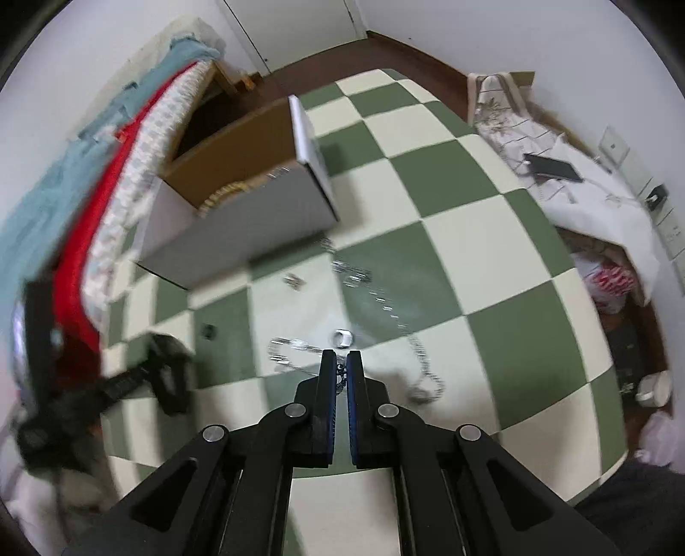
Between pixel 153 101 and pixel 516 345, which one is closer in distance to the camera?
pixel 516 345

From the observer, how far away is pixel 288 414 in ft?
0.235

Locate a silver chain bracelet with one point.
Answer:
(296, 347)

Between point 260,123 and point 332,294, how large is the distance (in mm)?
189

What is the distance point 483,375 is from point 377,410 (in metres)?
0.106

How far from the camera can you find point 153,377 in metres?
0.143

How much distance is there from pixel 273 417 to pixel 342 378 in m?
0.102

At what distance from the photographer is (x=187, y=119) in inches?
31.44

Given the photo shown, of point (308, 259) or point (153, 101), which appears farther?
point (153, 101)

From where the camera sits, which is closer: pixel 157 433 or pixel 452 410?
pixel 452 410

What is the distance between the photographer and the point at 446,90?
902 millimetres

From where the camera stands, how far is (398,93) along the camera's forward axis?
0.267m

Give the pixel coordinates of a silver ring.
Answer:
(342, 337)

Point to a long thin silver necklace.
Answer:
(385,308)

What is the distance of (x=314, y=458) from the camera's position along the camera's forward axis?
0.061 m

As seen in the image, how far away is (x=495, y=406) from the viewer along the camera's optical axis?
5.24 inches

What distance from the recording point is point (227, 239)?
19.7 centimetres

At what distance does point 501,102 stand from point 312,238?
26.85 inches

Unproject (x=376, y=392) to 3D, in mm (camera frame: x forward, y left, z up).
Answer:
(87, -12, -36)

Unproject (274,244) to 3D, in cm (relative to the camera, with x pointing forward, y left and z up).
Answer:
(22.0, 5.7, 3.9)
